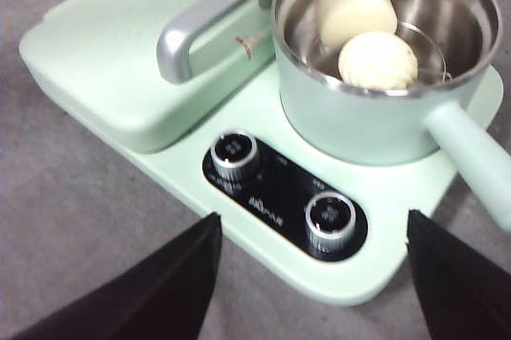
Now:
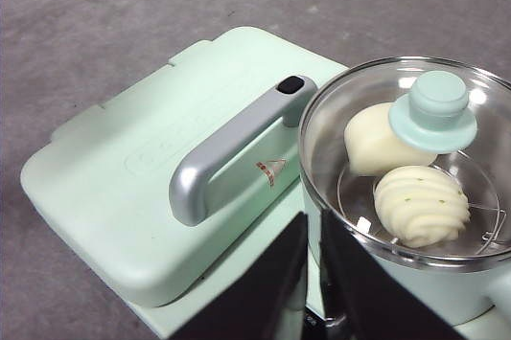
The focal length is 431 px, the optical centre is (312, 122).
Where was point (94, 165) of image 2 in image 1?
[86, 38]
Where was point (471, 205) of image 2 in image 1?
[421, 68]
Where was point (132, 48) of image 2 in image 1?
out of view
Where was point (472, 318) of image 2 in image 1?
[416, 158]
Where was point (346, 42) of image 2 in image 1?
out of view
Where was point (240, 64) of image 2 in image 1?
out of view
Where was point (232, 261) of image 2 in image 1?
[215, 120]
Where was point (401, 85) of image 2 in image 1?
out of view
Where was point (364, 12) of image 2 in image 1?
out of view
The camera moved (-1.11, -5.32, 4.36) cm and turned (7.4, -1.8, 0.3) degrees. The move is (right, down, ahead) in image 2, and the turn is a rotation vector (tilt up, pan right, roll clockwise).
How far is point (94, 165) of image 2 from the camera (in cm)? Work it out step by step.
Same point in image 1: (86, 38)
Lens distortion: small
Corrected for the turn = (86, 38) rotated by (-7.4, 1.8, -0.3) degrees = (106, 97)
Parallax in y = 97 − 165 = -68 px
Pixels from centre = 97 − 122 = -25 px
Depth = (focal length × move down − pixels from centre × move ahead) ÷ parallax = (431 × (-5.32) − (-25) × 4.36) ÷ (-68) = (-2292.92 − (-109)) ÷ (-68) = -2183.92 ÷ (-68) = 32.1 cm
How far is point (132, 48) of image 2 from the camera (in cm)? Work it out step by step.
Same point in image 1: out of view, so can't triangulate
Depth by eye ≈ 57.8 cm
